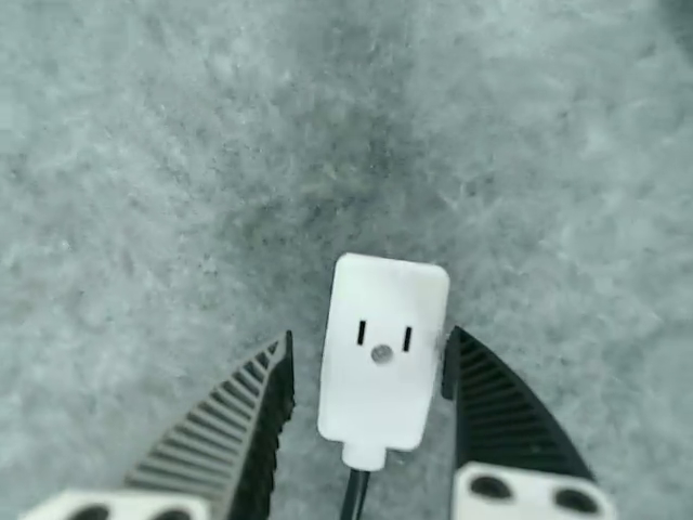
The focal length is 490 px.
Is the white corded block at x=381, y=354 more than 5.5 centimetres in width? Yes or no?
no

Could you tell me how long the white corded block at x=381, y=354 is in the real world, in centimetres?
around 5.6 centimetres

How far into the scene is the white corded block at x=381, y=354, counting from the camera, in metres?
Its depth is about 0.125 metres.

